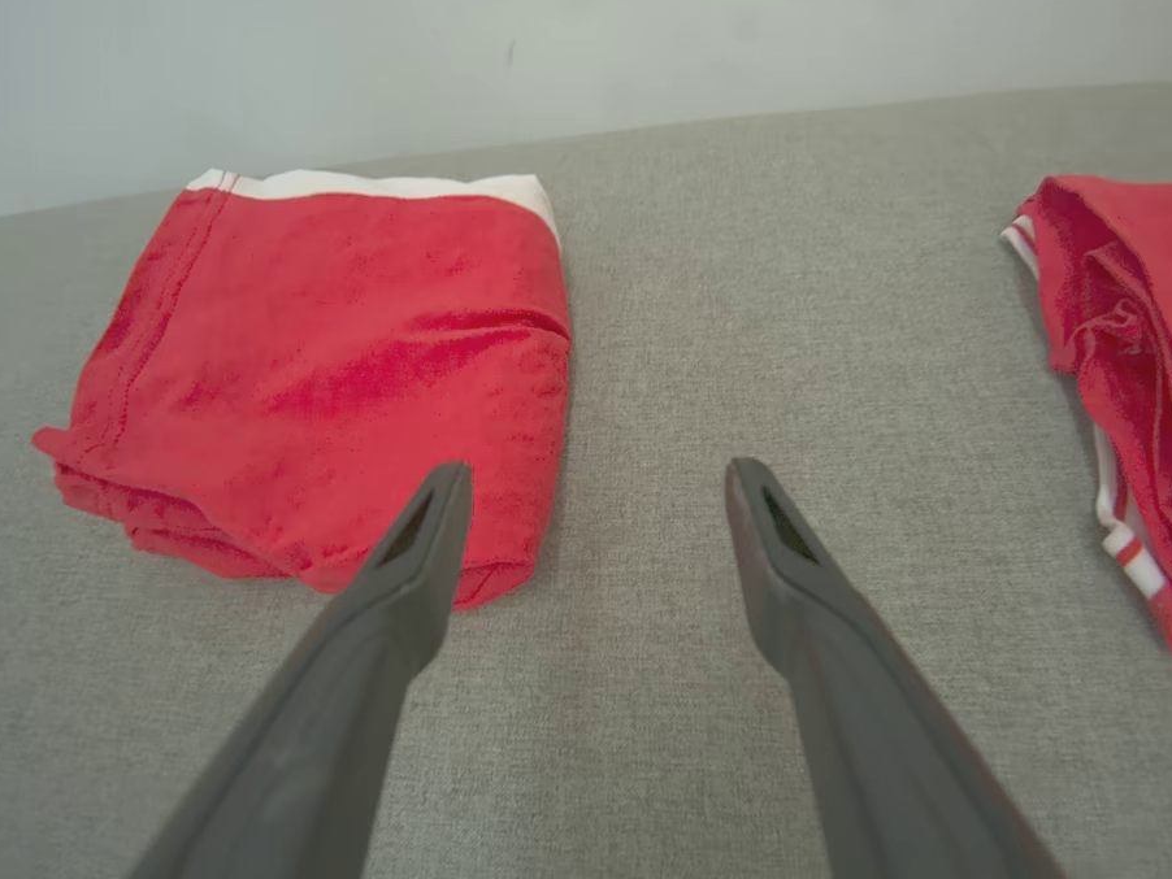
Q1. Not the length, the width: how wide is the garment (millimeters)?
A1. 161 millimeters.

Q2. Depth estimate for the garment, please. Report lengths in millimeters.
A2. 209 millimeters.

